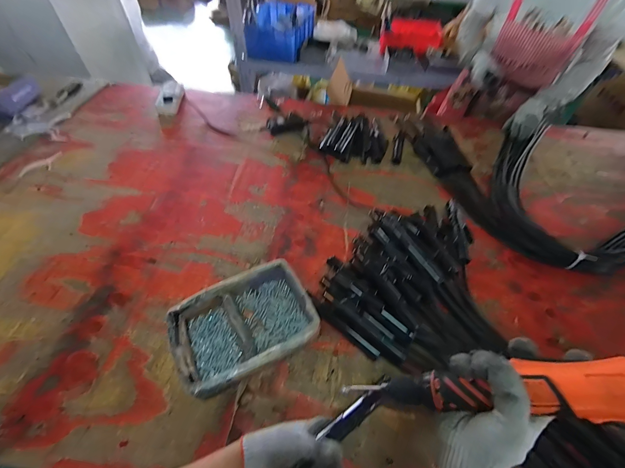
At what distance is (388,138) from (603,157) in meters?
0.734

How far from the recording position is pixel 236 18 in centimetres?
176.1

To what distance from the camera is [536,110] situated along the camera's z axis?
1.008 metres

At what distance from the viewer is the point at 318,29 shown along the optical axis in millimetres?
2097

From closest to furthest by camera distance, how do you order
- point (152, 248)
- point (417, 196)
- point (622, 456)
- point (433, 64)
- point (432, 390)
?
point (432, 390)
point (622, 456)
point (152, 248)
point (417, 196)
point (433, 64)

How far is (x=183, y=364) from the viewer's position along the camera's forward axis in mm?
489

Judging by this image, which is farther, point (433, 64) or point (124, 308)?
point (433, 64)

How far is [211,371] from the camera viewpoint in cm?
51.1

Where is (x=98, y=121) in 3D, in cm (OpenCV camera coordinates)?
(-78.8, -41.3, 106.2)

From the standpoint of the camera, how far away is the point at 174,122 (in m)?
1.042

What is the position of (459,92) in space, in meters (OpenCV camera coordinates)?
(0.604, -0.583, 1.186)

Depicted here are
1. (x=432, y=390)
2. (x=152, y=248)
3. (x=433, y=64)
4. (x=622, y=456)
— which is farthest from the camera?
(x=433, y=64)

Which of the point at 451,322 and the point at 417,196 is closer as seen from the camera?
the point at 451,322

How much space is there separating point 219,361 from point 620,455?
67.1cm

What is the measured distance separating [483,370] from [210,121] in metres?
1.083

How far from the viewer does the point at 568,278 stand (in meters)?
0.675

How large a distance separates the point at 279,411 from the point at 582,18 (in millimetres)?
1364

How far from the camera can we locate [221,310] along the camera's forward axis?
1.940ft

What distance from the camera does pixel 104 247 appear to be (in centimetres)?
70.4

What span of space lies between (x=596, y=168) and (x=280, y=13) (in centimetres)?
212.3

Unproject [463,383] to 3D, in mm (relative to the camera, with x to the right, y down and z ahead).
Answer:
(157, 155, 300)

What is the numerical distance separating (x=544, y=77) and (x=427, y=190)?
2.128 ft

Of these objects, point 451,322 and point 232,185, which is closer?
point 451,322
